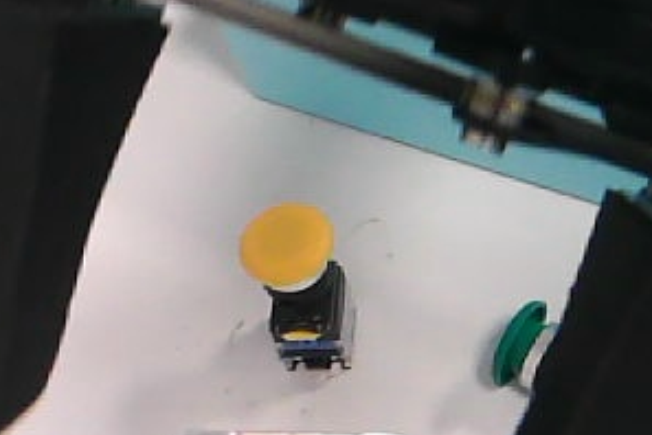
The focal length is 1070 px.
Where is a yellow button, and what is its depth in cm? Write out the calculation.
Position in the image: (288, 240)
Edge pixels: (240, 244), (332, 244)
Size in pixels = 332 - 240 = 92 px
True size ≈ 3.6 cm
Distance = focal length · true size / size in pixels = 1070 · 3.6 / 92 = 41.9 cm
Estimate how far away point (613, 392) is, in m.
0.138
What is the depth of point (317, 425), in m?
0.445
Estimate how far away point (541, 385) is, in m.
0.157
